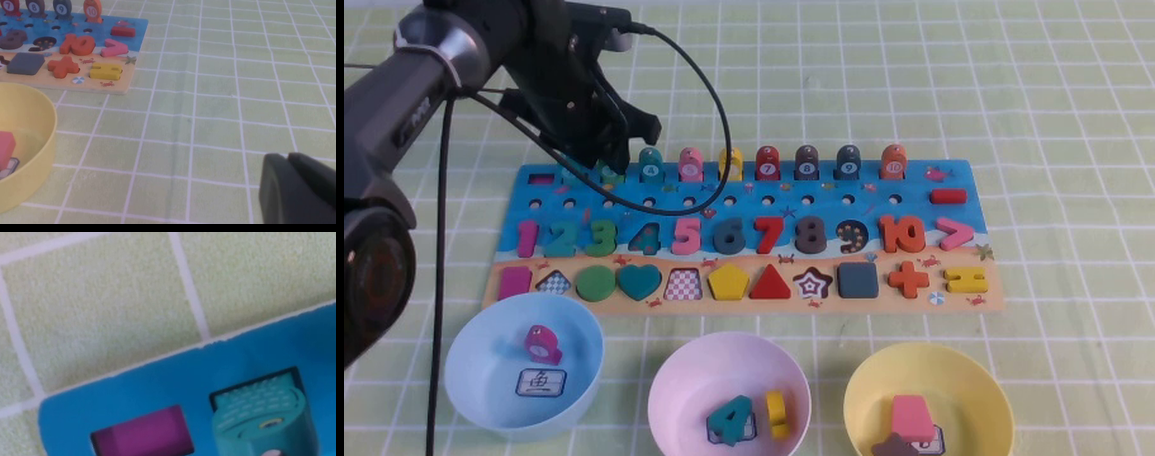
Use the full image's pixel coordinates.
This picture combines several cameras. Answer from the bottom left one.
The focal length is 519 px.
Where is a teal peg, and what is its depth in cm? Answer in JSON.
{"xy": [263, 434], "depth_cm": 10.6}
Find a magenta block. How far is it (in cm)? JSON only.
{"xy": [142, 439], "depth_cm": 13.9}
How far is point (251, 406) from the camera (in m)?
0.12
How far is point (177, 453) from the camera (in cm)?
14.0
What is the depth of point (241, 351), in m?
0.14
